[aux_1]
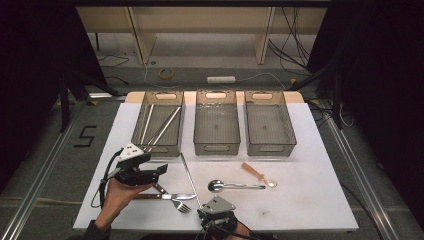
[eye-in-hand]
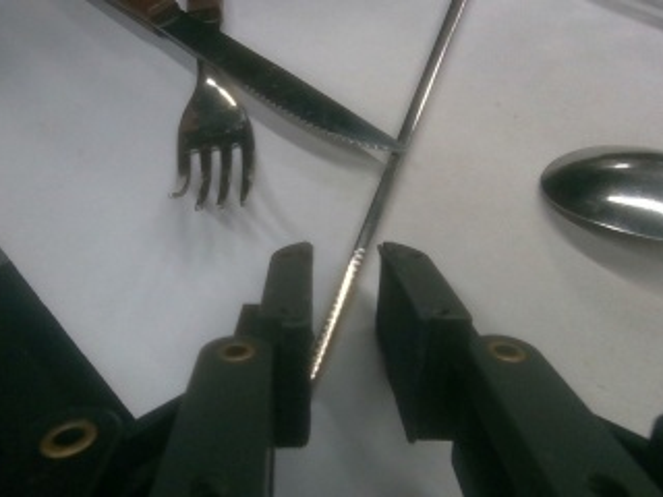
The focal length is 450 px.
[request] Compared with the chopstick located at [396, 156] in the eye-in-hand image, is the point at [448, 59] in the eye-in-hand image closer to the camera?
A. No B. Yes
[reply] A
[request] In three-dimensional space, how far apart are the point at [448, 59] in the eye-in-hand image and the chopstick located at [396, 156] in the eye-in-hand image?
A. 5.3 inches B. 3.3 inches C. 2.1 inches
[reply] C
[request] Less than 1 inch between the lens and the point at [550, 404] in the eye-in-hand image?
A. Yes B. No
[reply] B
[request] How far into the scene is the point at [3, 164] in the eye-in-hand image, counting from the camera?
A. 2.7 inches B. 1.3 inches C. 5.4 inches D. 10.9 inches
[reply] C
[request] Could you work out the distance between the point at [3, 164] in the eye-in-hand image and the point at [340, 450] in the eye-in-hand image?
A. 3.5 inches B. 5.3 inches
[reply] B
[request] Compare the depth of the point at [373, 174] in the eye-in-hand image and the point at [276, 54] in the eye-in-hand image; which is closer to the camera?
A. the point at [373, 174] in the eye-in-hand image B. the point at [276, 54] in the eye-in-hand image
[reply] A
